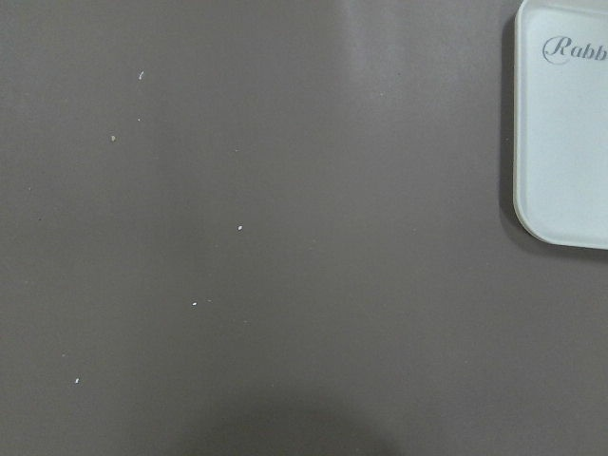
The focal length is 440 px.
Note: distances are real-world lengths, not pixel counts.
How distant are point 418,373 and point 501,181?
0.16 meters

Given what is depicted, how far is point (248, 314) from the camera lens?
1.046ft

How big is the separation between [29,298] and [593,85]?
47.2 centimetres

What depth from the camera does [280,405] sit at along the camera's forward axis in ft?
1.02

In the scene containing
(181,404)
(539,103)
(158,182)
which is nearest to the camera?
(181,404)

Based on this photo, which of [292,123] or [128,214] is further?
[292,123]

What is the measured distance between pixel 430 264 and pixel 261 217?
0.13 meters

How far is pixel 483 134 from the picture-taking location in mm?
357

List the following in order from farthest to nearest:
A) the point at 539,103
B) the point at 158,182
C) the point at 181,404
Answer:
the point at 539,103 → the point at 158,182 → the point at 181,404

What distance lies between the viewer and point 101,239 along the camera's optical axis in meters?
0.32

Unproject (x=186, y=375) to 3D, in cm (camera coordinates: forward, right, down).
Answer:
(30.9, -8.2, 10.1)

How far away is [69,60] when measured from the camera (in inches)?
13.25

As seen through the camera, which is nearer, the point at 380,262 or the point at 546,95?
the point at 380,262

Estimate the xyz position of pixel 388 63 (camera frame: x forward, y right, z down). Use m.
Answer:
(0.359, 0.068, -0.136)

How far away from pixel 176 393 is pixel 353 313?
13.7 centimetres

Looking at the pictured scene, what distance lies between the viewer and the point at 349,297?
0.33 metres

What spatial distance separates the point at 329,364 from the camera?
318 millimetres

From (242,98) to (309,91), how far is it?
53 millimetres

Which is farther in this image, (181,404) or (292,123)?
(292,123)

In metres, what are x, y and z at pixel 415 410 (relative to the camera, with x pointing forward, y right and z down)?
(0.318, 0.080, 0.130)

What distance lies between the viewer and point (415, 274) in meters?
0.33

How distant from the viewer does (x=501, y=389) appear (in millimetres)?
326

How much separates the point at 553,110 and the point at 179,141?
0.30m
